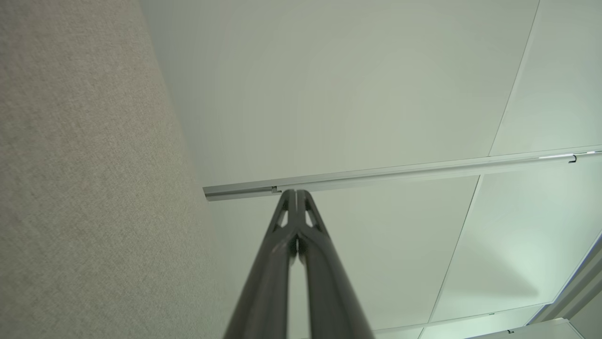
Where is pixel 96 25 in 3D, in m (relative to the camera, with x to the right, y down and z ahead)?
(-0.197, -0.148, 0.206)

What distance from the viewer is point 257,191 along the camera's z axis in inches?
32.22

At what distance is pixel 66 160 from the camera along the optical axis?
0.527 ft

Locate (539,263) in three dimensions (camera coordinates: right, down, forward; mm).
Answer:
(1272, 447, 1169)

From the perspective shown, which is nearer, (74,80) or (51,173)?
(51,173)

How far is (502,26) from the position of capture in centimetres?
60.5

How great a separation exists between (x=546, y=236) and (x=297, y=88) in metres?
1.381

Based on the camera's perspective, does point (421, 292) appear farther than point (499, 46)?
Yes

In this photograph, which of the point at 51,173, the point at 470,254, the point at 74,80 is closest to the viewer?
the point at 51,173

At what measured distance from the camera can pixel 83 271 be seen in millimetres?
163

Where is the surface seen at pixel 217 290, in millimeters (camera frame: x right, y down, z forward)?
(-163, 213, 441)

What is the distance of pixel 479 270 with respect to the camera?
45.17 inches

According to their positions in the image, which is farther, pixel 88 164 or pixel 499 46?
pixel 499 46

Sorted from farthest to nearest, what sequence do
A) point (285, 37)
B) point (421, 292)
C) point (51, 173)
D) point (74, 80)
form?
point (421, 292), point (285, 37), point (74, 80), point (51, 173)

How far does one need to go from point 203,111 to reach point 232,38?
0.209 meters

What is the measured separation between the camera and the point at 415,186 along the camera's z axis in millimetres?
858

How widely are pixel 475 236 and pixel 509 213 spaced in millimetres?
164

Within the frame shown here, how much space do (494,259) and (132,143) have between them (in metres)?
1.498

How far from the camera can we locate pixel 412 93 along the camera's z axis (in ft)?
2.260

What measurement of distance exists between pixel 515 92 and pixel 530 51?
0.378 feet

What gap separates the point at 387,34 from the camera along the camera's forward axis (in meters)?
0.604

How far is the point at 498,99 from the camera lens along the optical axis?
709 mm

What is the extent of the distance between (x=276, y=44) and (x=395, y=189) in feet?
2.054
